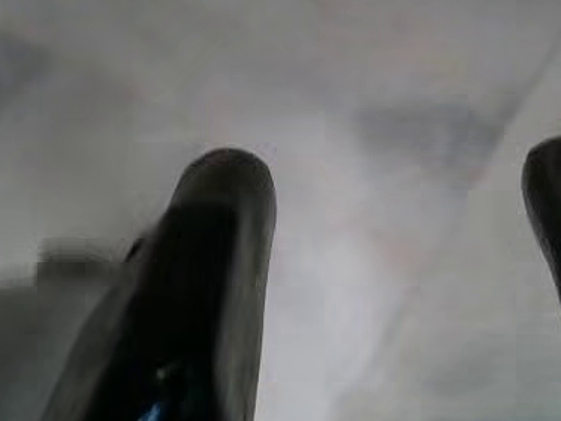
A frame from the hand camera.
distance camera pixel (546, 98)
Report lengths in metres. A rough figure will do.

0.69 metres.

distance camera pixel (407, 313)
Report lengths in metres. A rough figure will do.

0.67 metres.

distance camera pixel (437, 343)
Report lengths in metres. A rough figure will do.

0.67 metres.

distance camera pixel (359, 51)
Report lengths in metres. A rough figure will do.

0.65 metres.

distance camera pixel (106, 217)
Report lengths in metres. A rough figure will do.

0.65 metres.

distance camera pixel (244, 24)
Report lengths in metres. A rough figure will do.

0.64 metres.

